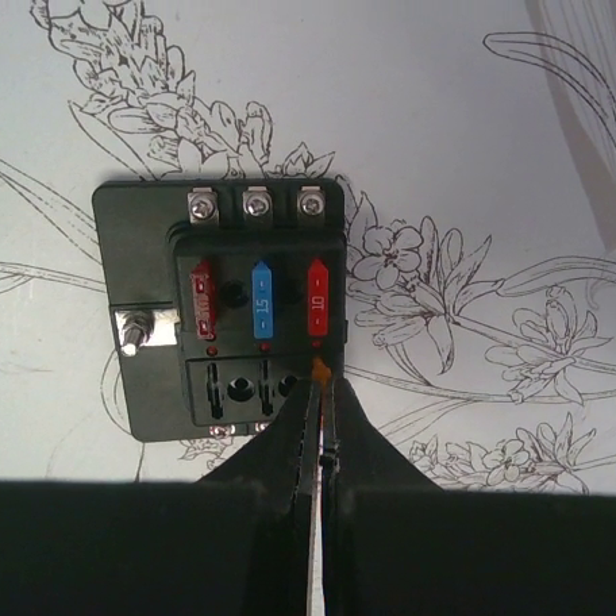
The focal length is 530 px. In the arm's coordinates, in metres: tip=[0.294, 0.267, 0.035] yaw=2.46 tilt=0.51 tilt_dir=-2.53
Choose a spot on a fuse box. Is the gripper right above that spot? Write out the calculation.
Fuse box: pixel (230, 326)
Where the gripper would land: (302, 372)
Gap right in the image ~ -0.020 m
Gap up in the image ~ 0.016 m
Image right, in the arm's axes = (cos(yaw), sin(yaw)) = (cos(2.46), sin(2.46)) = (-0.777, 0.630)
Image up, in the arm's axes = (-sin(yaw), cos(yaw)) = (-0.630, -0.777)
Move = gap right * image right + gap up * image up = -0.020 * (-0.777, 0.630) + 0.016 * (-0.630, -0.777) = (0.005, -0.025) m
New position = tip + move = (0.294, 0.267) + (0.005, -0.025) = (0.299, 0.242) m
Distance to move = sqrt(0.005**2 + (-0.025)**2) = 0.025 m
Lined up (within 0.02 m)? 0.025 >= 0.02, so no
